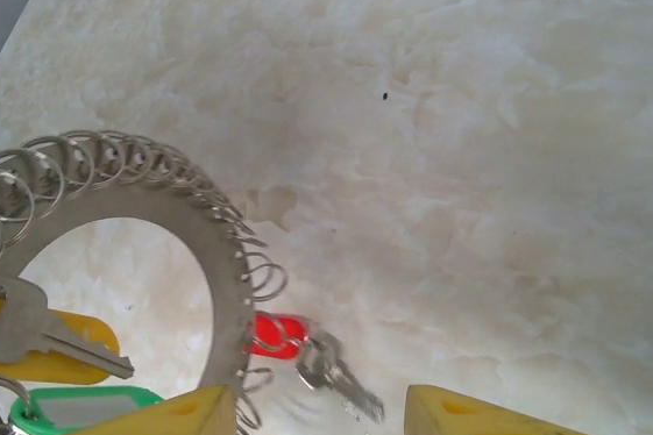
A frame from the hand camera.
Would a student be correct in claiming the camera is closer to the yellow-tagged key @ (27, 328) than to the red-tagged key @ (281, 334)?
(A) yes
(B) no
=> (A)
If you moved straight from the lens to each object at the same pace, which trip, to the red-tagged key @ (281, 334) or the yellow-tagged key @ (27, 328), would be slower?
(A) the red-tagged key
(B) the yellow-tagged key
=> (A)
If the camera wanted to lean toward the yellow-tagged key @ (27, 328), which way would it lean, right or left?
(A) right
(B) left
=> (B)
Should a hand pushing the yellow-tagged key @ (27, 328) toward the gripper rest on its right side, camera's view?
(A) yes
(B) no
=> (B)
